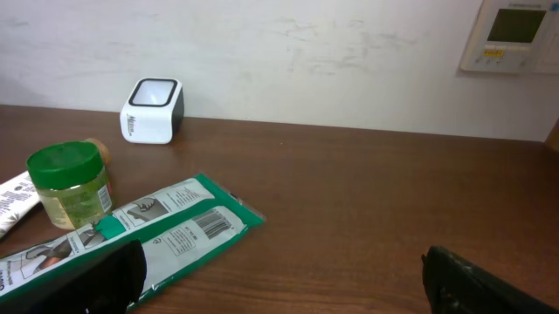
Tell me whether the point at (x=63, y=219) is closer to the camera than the point at (x=197, y=48). -> Yes
Which one's nearer, the point at (x=37, y=97) or the point at (x=26, y=279)? -> Looking at the point at (x=37, y=97) and the point at (x=26, y=279), the camera sits closer to the point at (x=26, y=279).
Give me the range from the camera to the point at (x=265, y=269). Give it in millimeters. No need to be exact. -> In this image, the depth of the point at (x=265, y=269) is roughly 292 millimetres.
